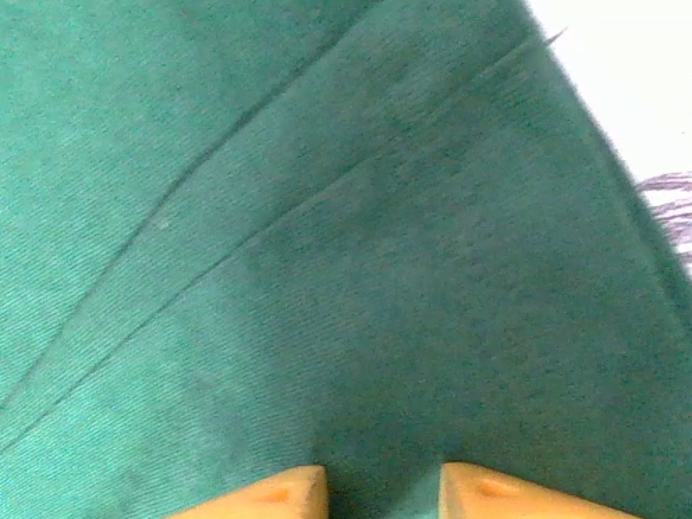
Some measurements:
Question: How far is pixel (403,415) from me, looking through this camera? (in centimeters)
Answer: 8.9 cm

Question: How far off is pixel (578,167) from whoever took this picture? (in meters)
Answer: 0.074 m

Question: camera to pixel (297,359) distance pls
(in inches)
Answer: 3.7 in

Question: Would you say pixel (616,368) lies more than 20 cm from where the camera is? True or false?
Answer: false

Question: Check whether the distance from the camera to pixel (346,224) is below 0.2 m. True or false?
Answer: true

